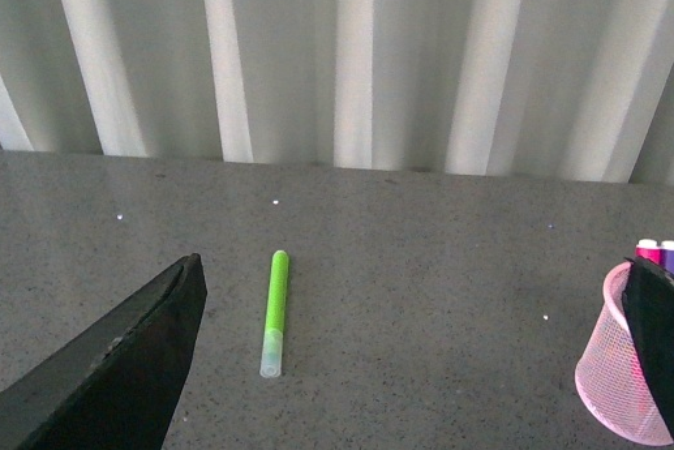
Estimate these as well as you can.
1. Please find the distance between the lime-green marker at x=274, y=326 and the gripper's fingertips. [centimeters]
35.7
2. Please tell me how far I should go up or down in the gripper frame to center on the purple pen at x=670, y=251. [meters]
down: 0.164
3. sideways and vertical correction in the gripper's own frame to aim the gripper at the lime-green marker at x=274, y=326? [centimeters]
left: 8.2, then down: 26.0
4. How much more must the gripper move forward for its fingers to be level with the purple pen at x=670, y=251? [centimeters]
20.9
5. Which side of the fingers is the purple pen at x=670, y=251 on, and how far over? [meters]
right: 0.209
